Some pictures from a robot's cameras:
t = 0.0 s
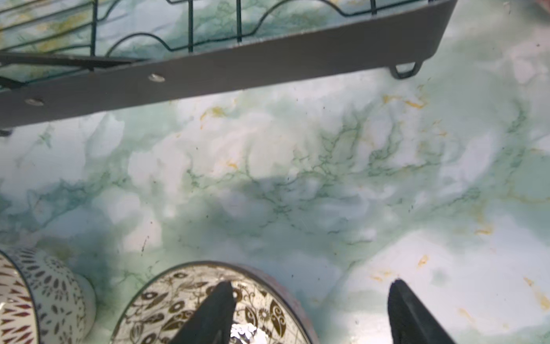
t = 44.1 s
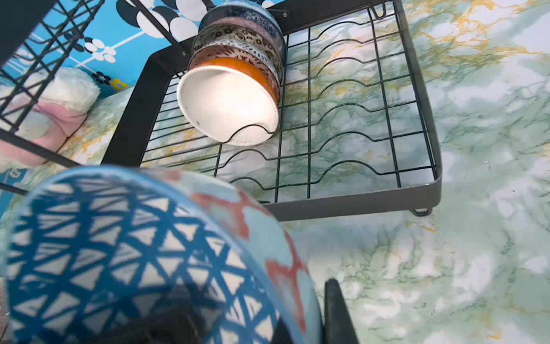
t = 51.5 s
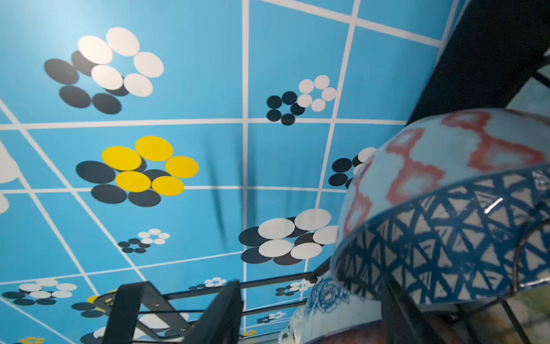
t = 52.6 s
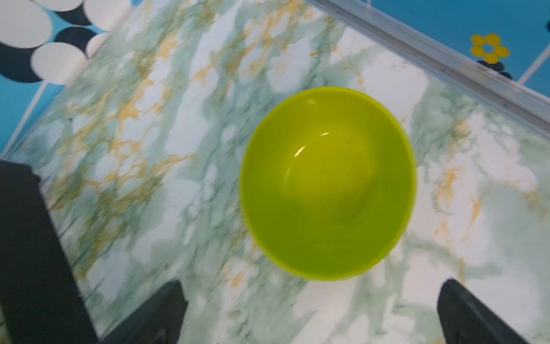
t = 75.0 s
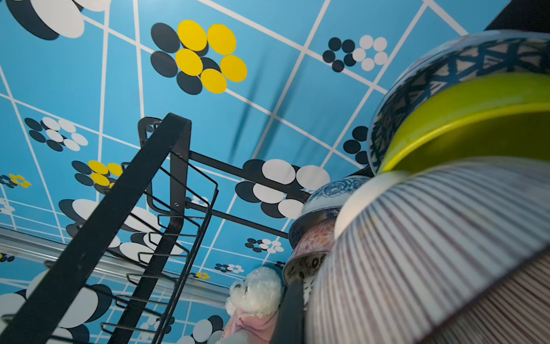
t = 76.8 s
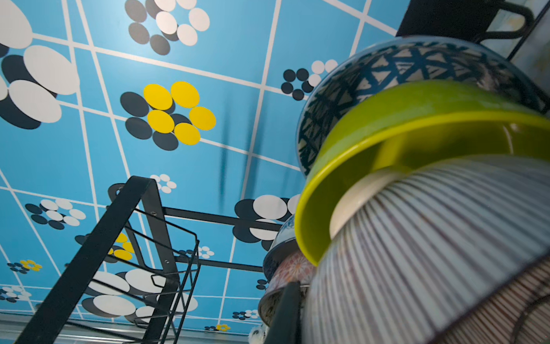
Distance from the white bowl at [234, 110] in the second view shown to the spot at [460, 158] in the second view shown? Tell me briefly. 27.1 cm or so.
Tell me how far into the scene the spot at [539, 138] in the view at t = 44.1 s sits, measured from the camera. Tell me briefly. The depth is 21.7 cm.
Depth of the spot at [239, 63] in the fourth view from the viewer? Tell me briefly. Somewhere near 27.5 cm.
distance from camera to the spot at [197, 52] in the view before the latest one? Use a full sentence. The camera is 31.1 cm from the spot at [197, 52] in the view before the latest one.
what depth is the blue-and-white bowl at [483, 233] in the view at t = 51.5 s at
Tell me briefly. Somewhere near 13.7 cm.
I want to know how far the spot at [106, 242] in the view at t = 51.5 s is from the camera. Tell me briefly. 38.2 cm or so.
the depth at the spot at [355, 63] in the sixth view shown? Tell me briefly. Estimated at 10.7 cm.
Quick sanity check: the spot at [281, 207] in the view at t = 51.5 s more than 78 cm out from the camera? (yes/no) No.
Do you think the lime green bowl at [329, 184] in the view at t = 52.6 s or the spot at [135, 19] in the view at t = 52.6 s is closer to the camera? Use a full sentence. The lime green bowl at [329, 184] in the view at t = 52.6 s is closer to the camera.
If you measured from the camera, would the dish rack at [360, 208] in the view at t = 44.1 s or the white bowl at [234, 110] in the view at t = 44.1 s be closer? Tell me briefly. Pretty sure it's the dish rack.
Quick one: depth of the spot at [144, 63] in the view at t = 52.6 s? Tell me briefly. Roughly 32.4 cm from the viewpoint.
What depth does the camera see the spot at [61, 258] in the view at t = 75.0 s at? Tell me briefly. It's about 15.5 cm away.
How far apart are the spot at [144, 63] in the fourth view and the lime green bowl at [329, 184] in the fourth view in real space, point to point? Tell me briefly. Looks like 26.5 cm.
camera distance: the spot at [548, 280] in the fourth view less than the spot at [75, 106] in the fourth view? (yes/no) Yes.
